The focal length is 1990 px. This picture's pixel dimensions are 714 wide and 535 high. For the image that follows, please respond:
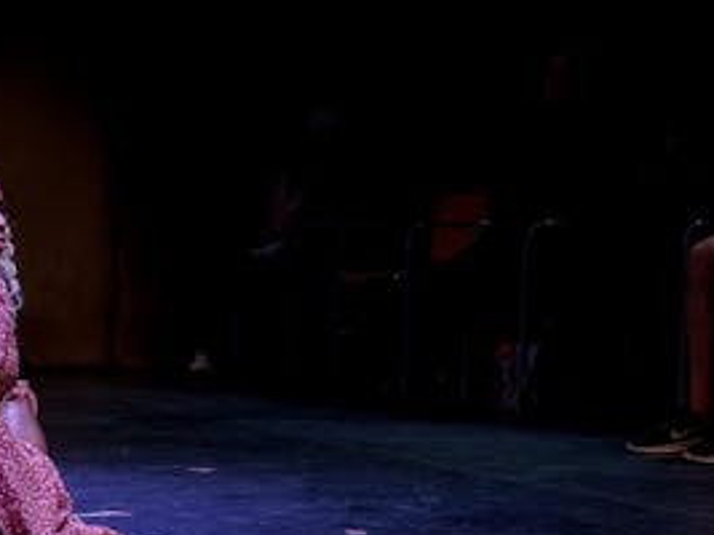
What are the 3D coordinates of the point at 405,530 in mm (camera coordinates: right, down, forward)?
(88, 478, 3624)

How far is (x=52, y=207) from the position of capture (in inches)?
367

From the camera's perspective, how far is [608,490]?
431 cm

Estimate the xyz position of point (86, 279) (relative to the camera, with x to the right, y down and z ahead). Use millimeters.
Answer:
(-1254, 55, 9407)

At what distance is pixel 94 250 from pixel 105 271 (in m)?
0.11

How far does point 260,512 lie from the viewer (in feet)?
12.8

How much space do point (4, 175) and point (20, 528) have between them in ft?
19.5

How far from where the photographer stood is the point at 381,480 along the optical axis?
450 cm

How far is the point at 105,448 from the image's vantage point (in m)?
5.22

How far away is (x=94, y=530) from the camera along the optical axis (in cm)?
346

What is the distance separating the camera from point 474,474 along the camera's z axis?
4.63 m

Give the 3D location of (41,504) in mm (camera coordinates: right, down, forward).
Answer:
(-526, 396, 3389)

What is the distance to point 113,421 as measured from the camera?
239 inches

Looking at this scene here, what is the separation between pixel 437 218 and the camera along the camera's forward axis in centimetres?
792
